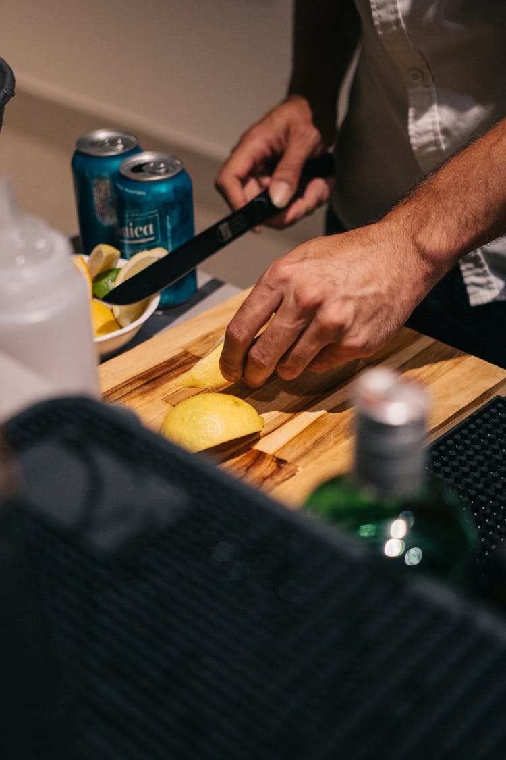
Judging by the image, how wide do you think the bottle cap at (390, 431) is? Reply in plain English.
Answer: The span of the bottle cap at (390, 431) from edge to edge is 0.030 metres.
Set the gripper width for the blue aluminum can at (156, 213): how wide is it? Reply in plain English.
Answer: The span of the blue aluminum can at (156, 213) from edge to edge is 0.066 metres.
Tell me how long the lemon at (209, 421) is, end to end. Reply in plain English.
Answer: Based on the photo, the length of the lemon at (209, 421) is estimated at 0.073 metres.
